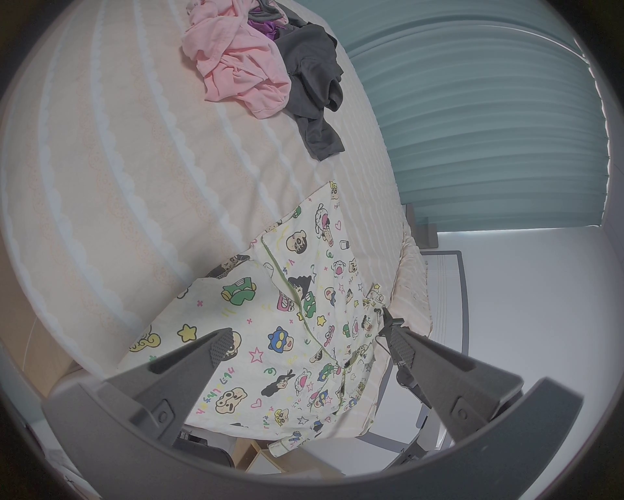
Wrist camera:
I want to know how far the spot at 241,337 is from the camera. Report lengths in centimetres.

20.1

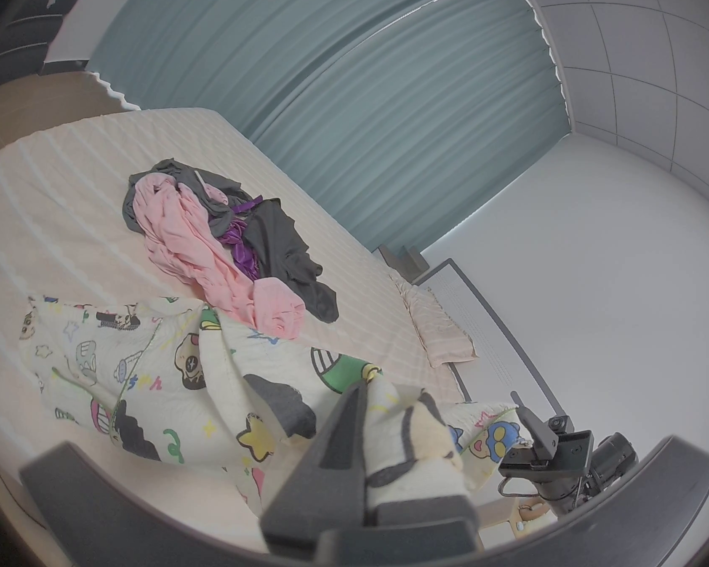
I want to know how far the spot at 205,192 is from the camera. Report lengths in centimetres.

40.5

